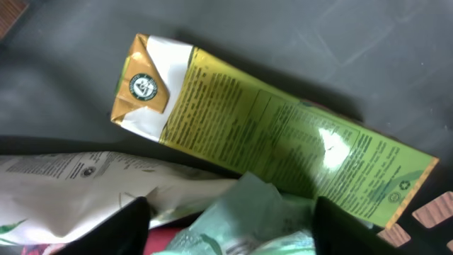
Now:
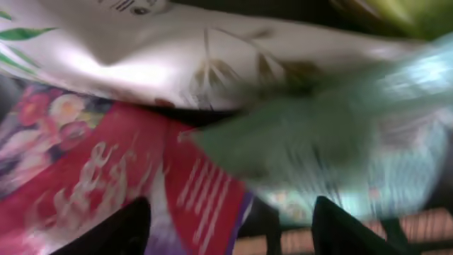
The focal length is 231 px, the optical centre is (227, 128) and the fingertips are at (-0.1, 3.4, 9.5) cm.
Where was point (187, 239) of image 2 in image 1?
out of view
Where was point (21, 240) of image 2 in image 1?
out of view
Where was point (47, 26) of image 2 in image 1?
[21, 219]
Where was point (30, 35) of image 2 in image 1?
[9, 228]
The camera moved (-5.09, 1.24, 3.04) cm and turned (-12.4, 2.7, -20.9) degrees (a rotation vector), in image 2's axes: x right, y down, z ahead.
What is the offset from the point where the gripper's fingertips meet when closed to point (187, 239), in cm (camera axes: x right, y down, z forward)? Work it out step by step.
Match in image 1: out of view, so can't triangulate
Estimated depth ~ 9.8 cm
Right of the camera = (x - centre x) * depth / focal length = (187 - 227) * 9.8 / 231 = -1.7 cm
Down from the camera = (y - centre y) * depth / focal length = (239 - 128) * 9.8 / 231 = 4.7 cm
From the fingertips = (right, down, depth) - fingertips = (-1.7, 4.7, 9.8) - (-0.1, 3.4, 9.5) = (-1.6, 1.3, 0.3) cm
Between the fingers? maybe
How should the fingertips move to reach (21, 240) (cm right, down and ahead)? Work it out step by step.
Match in image 1: out of view, so can't triangulate
Estimated depth ~ 8.7 cm
Right of the camera = (x - centre x) * depth / focal length = (21 - 227) * 8.7 / 231 = -7.8 cm
Down from the camera = (y - centre y) * depth / focal length = (240 - 128) * 8.7 / 231 = 4.2 cm
From the fingertips = (right, down, depth) - fingertips = (-7.8, 4.2, 8.7) - (-0.1, 3.4, 9.5) = (-7.7, 0.8, -0.8) cm
Between the fingers? no
